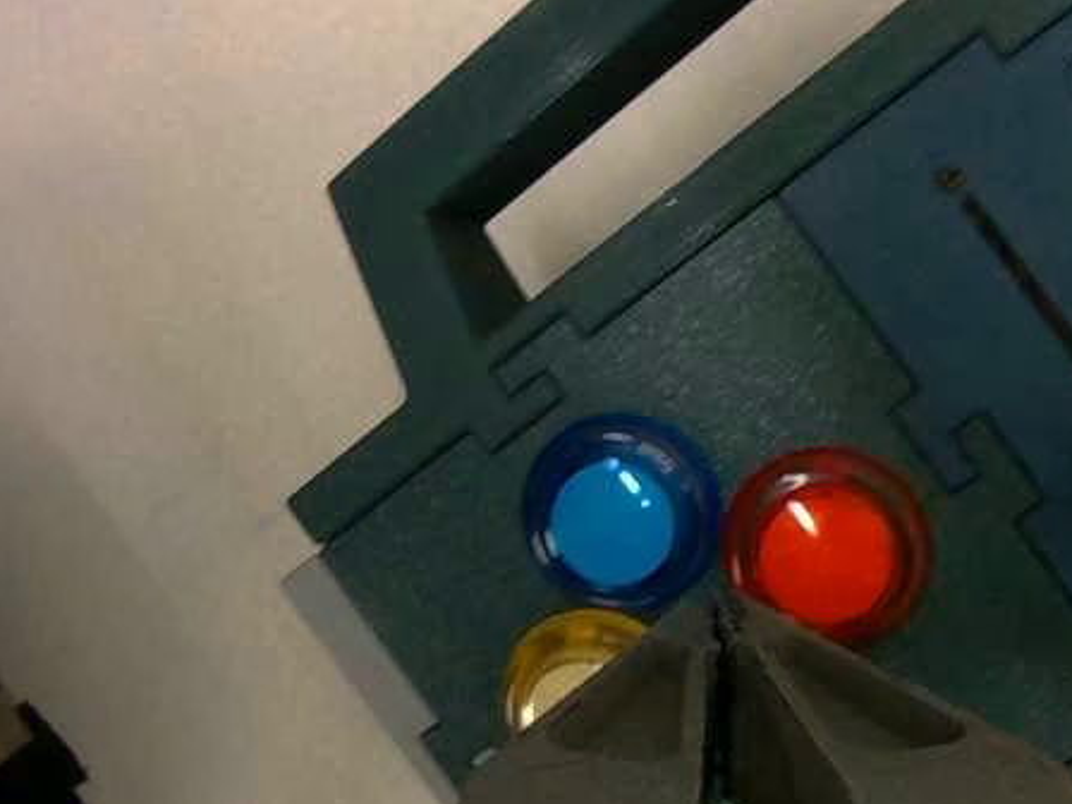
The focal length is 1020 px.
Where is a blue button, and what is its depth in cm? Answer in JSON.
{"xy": [613, 513], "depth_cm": 16.2}
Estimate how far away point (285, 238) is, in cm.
26.4
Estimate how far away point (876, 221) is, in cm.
15.5
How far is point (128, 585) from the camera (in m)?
0.290
